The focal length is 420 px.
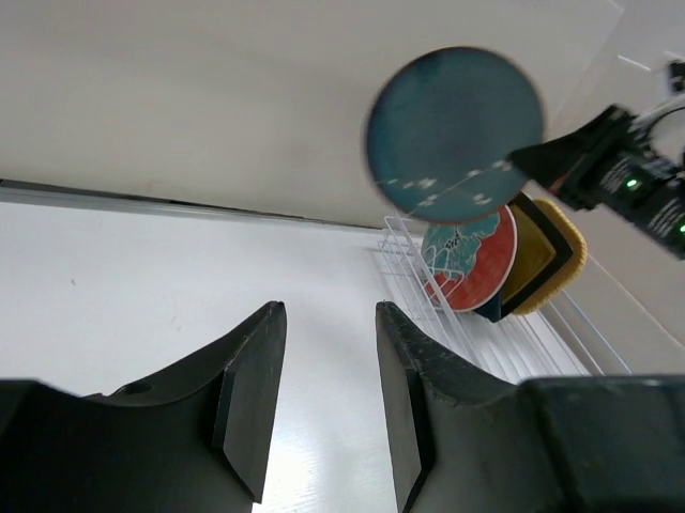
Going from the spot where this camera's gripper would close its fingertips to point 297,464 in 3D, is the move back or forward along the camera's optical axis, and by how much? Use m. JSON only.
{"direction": "forward", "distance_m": 0.317}

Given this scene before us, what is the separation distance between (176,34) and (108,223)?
285 millimetres

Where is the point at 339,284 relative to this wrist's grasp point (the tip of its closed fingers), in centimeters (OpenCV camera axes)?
(-0.4, 2.2, 57.1)

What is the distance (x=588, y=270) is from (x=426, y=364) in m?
0.925

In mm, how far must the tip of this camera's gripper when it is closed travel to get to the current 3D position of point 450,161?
399

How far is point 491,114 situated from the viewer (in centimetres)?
48.1

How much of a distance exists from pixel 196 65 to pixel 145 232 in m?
0.255

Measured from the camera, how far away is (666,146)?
71.7 cm

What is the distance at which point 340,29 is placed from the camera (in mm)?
619

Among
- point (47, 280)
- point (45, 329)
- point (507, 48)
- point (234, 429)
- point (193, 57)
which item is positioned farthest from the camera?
point (507, 48)

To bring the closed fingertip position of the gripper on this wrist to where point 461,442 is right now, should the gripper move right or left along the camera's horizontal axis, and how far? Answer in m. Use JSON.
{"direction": "right", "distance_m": 0.020}

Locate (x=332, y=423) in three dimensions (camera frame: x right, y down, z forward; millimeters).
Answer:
(-17, 200, 520)

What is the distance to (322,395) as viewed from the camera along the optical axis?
0.543 m

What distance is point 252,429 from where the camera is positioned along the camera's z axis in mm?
98

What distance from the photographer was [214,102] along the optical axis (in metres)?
0.629

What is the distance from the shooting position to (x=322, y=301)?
0.672m

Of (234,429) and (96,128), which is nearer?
(234,429)

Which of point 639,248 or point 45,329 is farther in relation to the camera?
point 639,248

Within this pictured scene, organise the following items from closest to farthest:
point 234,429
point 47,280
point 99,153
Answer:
point 234,429 → point 47,280 → point 99,153

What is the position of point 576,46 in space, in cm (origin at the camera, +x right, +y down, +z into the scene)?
(44.2, -41.5, 79.3)

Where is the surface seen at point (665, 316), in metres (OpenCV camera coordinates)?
(0.576, 0.098, 0.746)

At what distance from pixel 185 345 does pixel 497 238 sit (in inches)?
19.08

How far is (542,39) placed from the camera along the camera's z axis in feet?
2.474

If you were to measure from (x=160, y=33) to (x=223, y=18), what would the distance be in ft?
0.276

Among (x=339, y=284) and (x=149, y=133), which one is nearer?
(x=149, y=133)

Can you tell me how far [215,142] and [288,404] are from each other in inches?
16.78

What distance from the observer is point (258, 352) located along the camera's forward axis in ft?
0.340
